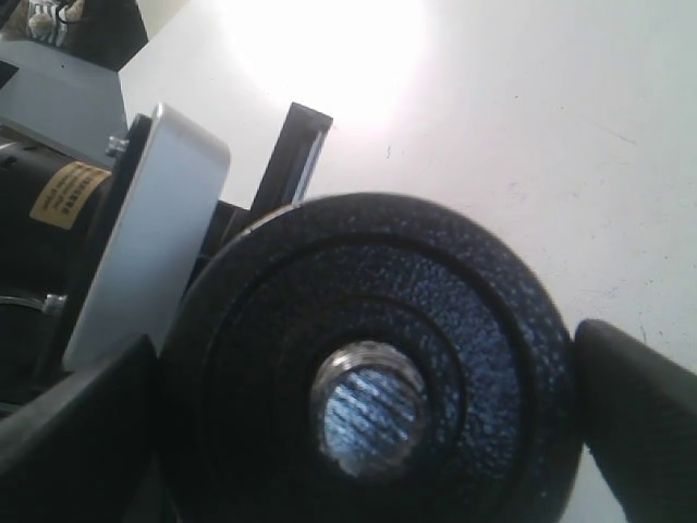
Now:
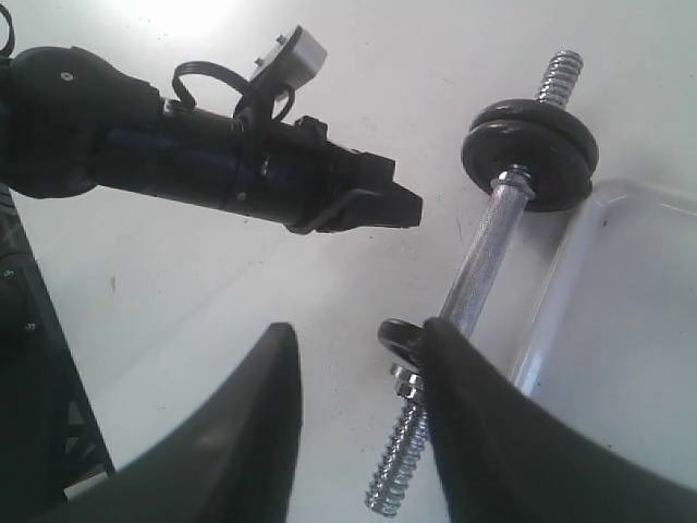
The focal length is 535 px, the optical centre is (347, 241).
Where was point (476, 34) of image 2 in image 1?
[665, 79]
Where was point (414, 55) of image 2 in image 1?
[579, 108]
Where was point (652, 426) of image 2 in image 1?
out of view
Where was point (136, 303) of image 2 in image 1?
hidden
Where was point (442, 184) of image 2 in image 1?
[620, 273]
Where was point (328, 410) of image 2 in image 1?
out of view
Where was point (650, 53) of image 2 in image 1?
out of view
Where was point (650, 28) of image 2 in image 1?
out of view
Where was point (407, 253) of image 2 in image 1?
hidden
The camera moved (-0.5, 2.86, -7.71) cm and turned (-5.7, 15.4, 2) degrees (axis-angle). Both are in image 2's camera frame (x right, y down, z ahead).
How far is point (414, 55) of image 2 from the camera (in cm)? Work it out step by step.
Same point in image 1: (579, 108)
Lens distortion: small
Without the rotation = (579, 108) rotated by (5.7, -15.4, -2) degrees = (421, 57)
Disparity in x = 421 - 414 = 7 px, too small to triangulate
Estimated depth ≈ 53.5 cm
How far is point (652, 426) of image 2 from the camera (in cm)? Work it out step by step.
Same point in image 1: out of view, so can't triangulate
Estimated depth ≈ 35.4 cm
